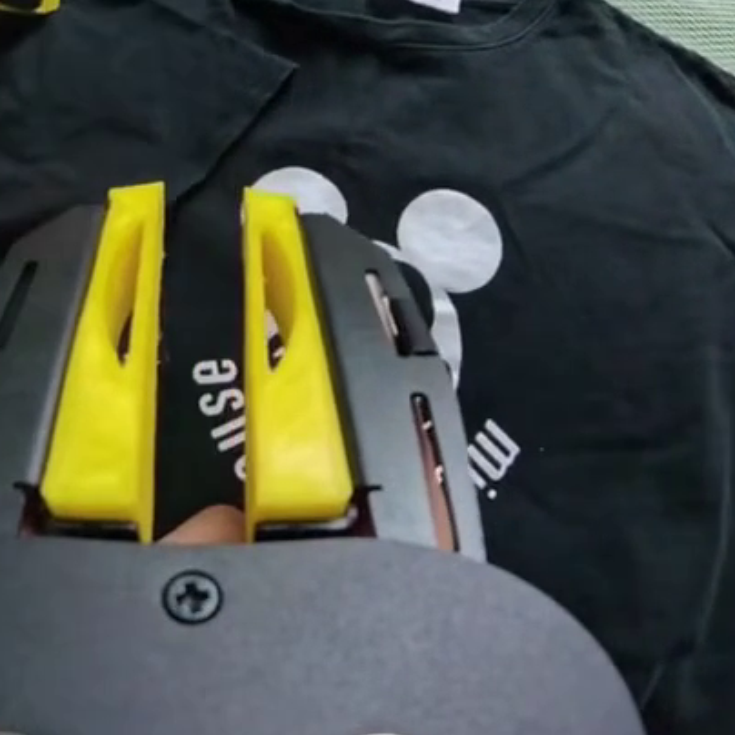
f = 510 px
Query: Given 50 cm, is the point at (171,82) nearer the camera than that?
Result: Yes
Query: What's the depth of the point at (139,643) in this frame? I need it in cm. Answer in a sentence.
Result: I'd estimate 4.8 cm.
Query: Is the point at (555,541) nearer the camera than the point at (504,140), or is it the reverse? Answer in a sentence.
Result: I'd say the point at (555,541).
